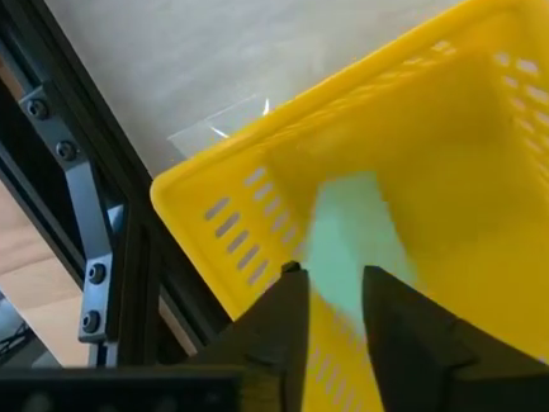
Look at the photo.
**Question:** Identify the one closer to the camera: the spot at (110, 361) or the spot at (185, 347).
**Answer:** the spot at (110, 361)

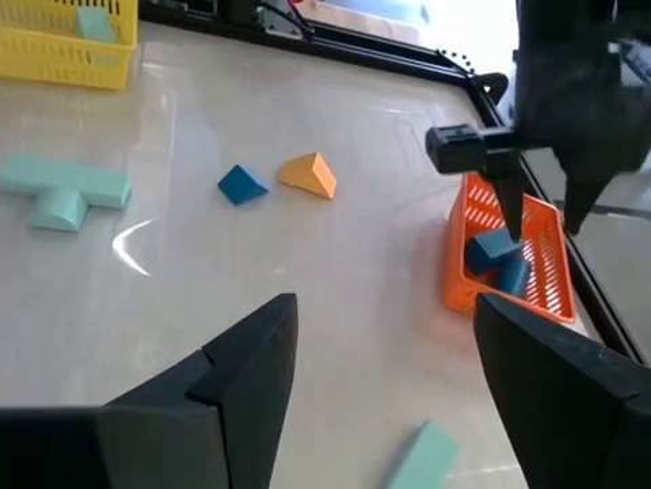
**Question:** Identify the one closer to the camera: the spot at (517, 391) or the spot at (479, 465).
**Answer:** the spot at (517, 391)

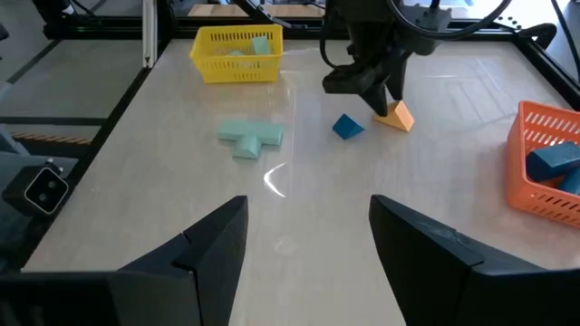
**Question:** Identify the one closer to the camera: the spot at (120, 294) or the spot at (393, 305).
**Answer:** the spot at (120, 294)

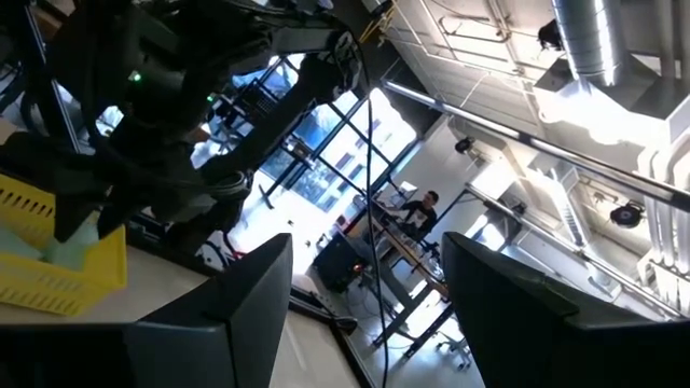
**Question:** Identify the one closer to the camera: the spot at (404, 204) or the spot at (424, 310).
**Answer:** the spot at (424, 310)

